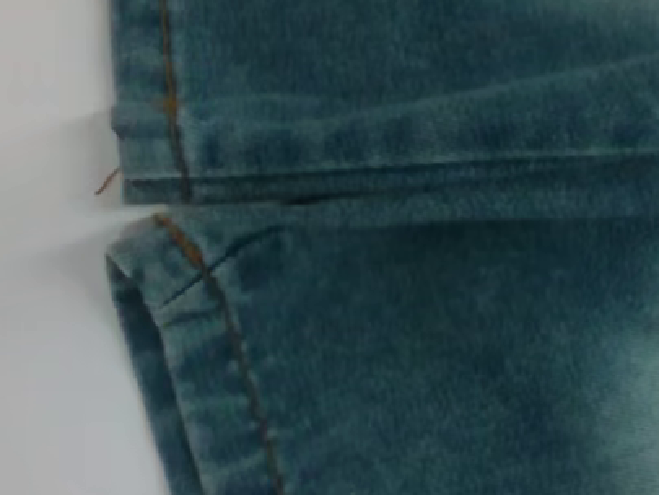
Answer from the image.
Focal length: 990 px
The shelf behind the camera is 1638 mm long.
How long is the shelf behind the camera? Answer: 1638 mm
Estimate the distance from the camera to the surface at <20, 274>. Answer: I'd estimate 23.7 cm.
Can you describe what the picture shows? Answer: The ends of two blue denim legs with orange-brown stitching lie close together on a plain pale surface.
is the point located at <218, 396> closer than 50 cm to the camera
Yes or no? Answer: yes
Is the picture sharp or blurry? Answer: Rather soft and blurry
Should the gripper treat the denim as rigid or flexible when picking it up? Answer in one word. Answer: Flexible
